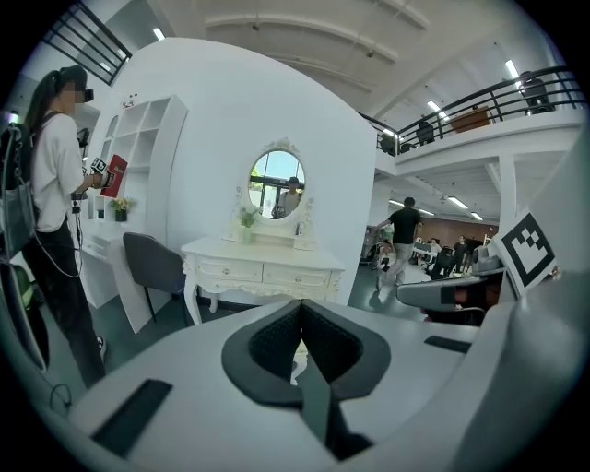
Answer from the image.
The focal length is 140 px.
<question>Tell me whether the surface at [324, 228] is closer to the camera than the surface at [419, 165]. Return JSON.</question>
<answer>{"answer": true}</answer>
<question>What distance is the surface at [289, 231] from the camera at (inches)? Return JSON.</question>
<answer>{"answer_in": 44.3}</answer>
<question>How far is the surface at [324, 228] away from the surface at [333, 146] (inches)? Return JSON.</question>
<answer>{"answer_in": 28.9}</answer>
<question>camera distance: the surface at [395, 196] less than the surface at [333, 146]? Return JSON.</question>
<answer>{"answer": false}</answer>
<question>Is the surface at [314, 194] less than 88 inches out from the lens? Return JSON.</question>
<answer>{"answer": true}</answer>
